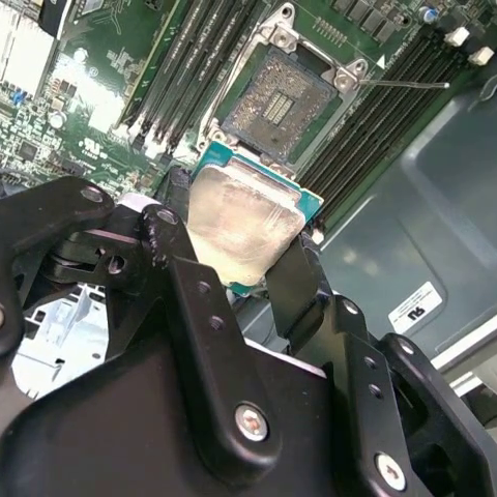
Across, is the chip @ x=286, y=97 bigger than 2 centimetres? Yes
